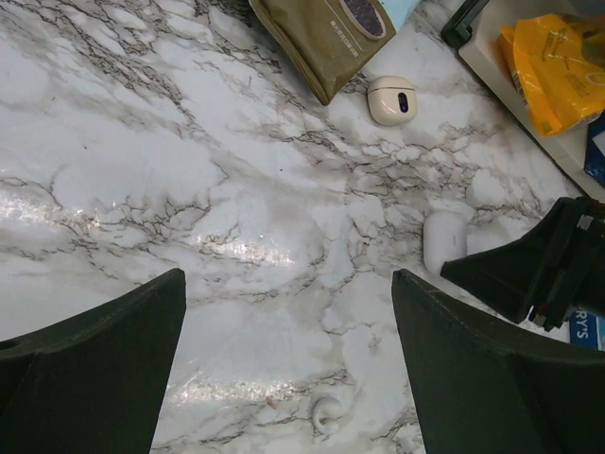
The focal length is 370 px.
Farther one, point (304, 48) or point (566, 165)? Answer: point (566, 165)
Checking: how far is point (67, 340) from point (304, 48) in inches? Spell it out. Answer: ten inches
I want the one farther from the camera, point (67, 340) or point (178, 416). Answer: point (178, 416)
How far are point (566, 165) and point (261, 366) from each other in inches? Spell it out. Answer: twenty inches
